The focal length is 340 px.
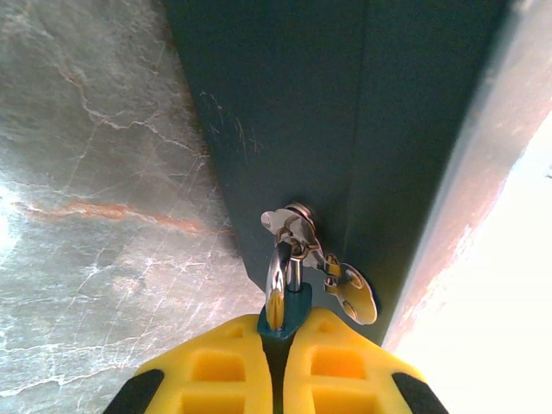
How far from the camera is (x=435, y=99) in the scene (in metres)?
0.049

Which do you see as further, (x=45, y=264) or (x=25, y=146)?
(x=45, y=264)

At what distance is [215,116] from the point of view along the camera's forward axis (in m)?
0.099

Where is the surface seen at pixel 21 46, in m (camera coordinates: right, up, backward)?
(-0.054, 0.035, -0.073)

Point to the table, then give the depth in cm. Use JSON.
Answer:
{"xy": [86, 172], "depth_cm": 9.8}

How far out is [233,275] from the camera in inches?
7.02

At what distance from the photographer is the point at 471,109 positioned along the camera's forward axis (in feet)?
0.153

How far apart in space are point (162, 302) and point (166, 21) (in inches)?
4.53

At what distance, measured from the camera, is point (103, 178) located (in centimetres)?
10.2

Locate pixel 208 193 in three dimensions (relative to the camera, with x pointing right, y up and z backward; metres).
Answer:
(-0.025, 0.006, -0.133)

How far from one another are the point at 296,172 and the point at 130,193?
5.9 cm

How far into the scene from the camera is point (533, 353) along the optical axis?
55.8 cm

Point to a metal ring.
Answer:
[293, 219]

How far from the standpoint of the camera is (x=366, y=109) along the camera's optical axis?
5.9cm

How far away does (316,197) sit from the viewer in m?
0.083

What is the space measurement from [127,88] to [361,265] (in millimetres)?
77

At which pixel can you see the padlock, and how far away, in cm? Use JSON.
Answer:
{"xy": [285, 309], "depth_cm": 8.5}

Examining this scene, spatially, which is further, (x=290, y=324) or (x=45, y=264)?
(x=45, y=264)

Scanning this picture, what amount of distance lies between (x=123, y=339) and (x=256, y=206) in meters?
0.095
